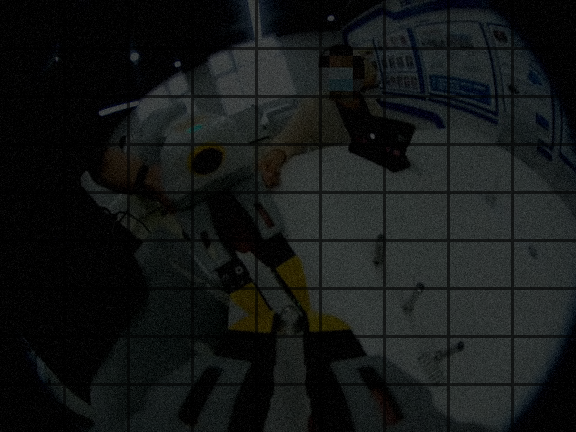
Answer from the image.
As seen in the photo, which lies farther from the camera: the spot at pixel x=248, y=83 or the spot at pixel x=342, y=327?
spot at pixel x=248, y=83
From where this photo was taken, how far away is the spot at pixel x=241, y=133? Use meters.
0.121
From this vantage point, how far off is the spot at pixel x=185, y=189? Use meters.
0.120
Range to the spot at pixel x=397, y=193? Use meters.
0.373
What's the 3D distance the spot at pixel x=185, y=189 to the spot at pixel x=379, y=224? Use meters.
0.311
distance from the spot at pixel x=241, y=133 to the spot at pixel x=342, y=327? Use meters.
0.136
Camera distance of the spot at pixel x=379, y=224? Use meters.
0.320
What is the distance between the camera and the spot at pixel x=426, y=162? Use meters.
0.437
